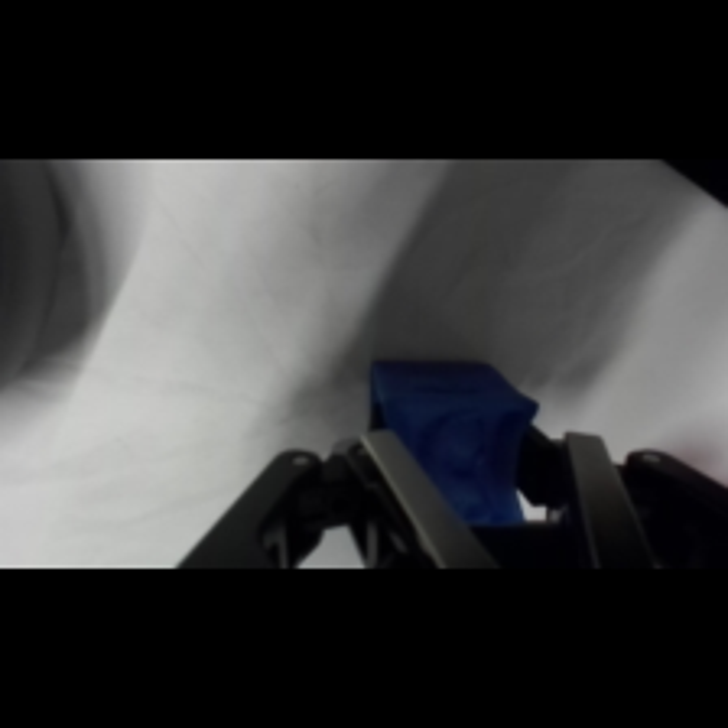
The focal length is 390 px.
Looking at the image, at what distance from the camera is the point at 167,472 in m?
0.181

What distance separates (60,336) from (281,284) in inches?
3.76

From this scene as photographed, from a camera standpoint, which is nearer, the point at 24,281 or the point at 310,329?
the point at 24,281

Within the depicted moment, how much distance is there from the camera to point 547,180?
0.167 meters

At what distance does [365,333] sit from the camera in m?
0.174

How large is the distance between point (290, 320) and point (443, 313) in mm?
68

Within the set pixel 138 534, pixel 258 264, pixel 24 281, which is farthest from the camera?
pixel 138 534

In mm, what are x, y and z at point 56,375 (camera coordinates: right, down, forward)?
(-132, 3, 169)

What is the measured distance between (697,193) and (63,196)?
0.873 ft

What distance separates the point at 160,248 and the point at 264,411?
0.264 feet

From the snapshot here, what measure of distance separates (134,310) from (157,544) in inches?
4.37

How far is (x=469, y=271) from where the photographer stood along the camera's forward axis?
6.79 inches

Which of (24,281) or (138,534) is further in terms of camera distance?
(138,534)

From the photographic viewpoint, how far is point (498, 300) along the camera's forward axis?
176 millimetres

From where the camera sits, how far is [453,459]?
0.432 ft

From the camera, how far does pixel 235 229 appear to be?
0.162 m

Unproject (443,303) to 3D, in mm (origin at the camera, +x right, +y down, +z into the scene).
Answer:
(35, -29, 174)

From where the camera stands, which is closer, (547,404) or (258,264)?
(258,264)

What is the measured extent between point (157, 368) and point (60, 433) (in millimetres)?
53

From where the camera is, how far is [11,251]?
0.349 feet

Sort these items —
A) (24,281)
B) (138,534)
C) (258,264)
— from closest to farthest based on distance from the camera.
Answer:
(24,281), (258,264), (138,534)

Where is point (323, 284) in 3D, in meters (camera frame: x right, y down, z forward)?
(-0.018, -0.036, 0.169)

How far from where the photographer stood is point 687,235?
0.177 meters
